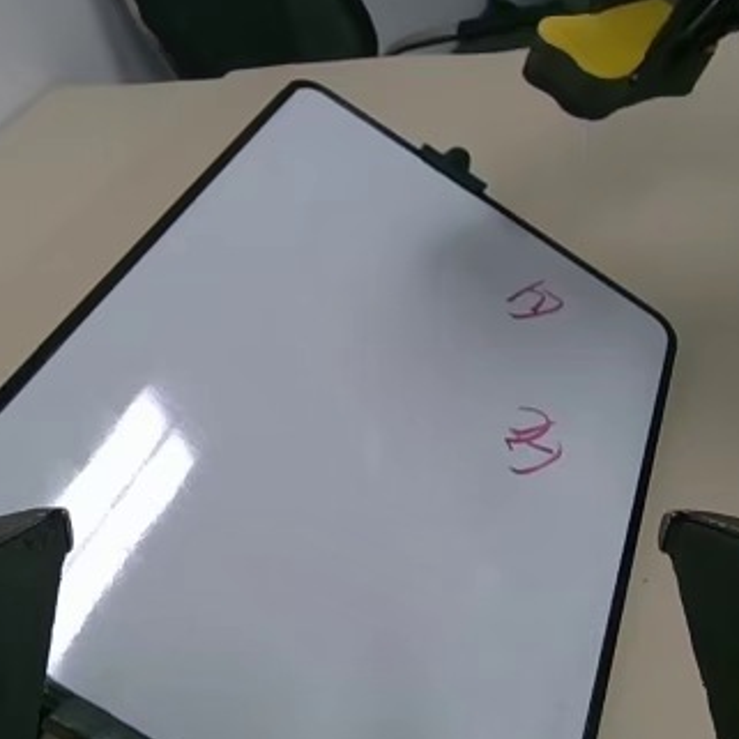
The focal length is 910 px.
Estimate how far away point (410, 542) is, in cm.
29.0
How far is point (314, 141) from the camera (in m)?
0.38
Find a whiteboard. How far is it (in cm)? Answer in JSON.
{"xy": [270, 528], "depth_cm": 27.5}
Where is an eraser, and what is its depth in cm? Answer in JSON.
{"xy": [599, 35], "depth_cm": 29.3}
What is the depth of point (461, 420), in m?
0.33
